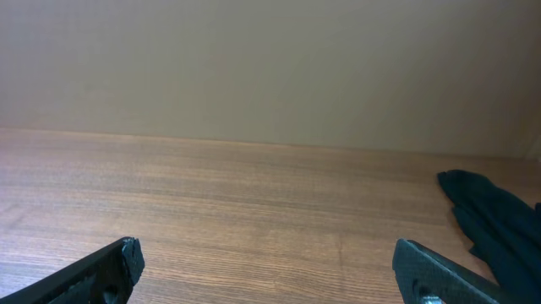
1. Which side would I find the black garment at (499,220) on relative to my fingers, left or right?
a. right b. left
a. right
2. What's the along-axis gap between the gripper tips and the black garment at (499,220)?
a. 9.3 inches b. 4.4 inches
a. 9.3 inches
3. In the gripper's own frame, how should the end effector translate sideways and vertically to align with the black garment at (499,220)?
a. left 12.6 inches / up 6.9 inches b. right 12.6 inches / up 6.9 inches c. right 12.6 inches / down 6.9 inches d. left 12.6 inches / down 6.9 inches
c. right 12.6 inches / down 6.9 inches
